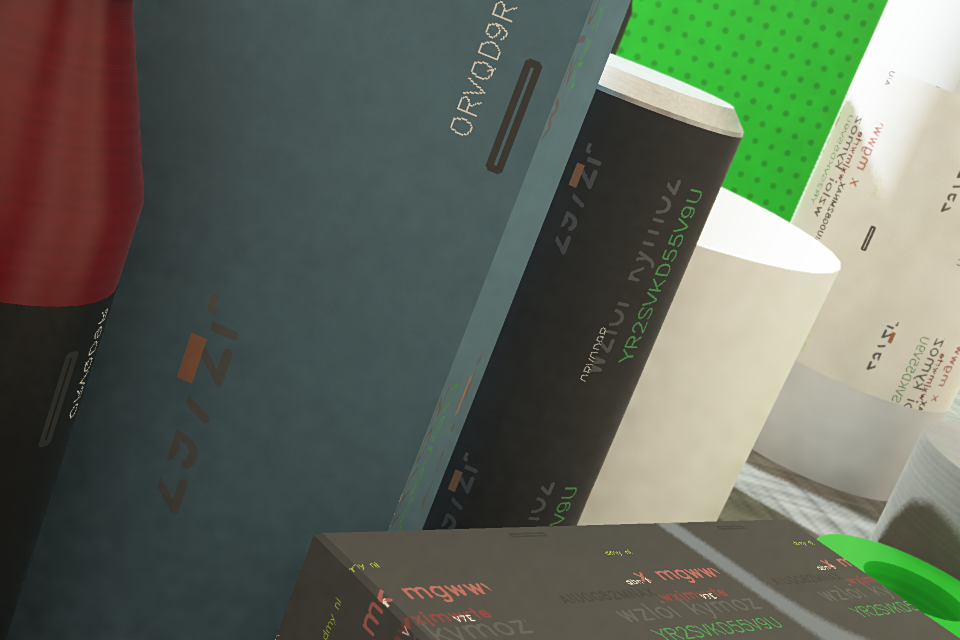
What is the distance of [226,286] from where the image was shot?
0.754ft

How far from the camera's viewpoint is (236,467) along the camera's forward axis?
0.24 metres

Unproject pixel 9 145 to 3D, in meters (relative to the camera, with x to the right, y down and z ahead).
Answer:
(-0.062, -0.023, 0.187)

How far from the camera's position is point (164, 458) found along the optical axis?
9.36 inches

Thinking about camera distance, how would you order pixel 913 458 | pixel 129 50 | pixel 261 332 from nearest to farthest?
pixel 129 50, pixel 261 332, pixel 913 458

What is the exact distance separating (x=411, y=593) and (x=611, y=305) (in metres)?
0.11

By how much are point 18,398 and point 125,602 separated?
58mm

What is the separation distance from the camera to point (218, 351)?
0.762ft

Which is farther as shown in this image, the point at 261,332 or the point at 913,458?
the point at 913,458

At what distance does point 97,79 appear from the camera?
0.19 m

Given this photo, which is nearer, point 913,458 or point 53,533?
point 53,533

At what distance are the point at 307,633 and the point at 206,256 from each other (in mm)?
63

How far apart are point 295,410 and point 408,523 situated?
0.04 m

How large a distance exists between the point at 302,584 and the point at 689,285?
19.1cm

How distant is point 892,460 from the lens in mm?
557

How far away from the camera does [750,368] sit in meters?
0.40

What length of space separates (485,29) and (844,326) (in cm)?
36.0

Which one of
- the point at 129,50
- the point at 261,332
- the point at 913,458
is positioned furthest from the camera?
the point at 913,458

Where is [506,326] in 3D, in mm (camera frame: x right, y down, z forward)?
(6, 1, 298)

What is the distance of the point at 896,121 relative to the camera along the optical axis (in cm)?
53.1

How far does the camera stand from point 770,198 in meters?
2.81

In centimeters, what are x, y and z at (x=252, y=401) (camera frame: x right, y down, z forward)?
(-3.7, 1.3, 23.3)
